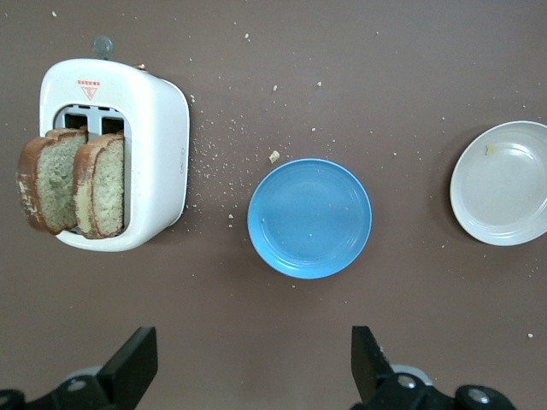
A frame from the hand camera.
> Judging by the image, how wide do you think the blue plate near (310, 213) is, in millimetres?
196
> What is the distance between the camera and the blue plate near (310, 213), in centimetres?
54.5
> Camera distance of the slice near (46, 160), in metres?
0.320
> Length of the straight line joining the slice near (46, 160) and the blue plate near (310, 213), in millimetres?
363
